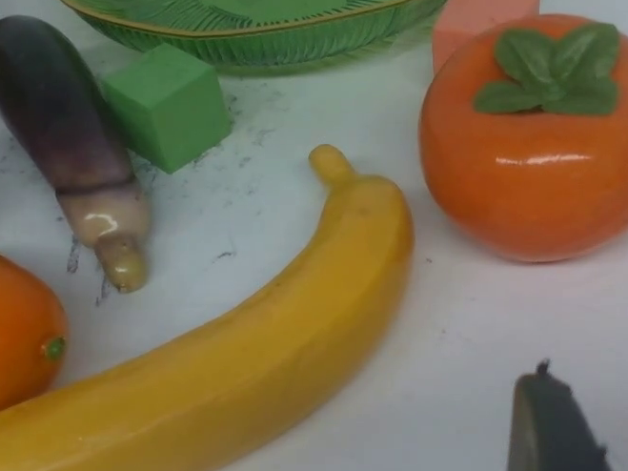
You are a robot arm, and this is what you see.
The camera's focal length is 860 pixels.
what depth is the banana at (204, 385) at Answer: 23.0 centimetres
Is the surface at (521, 340) nearer the camera than the surface at (448, 39) is? Answer yes or no. Answer: yes
Which of these two is further from the camera: the surface at (134, 408), the surface at (585, 315)? Answer: the surface at (585, 315)
Tell me if the surface at (78, 313) is nearer to the camera than 70 centimetres. Answer yes or no. Answer: yes
Report the depth value at the surface at (212, 299). Answer: 30.7 centimetres
What's the camera's distance to the surface at (413, 191)? Answer: 33.2 centimetres
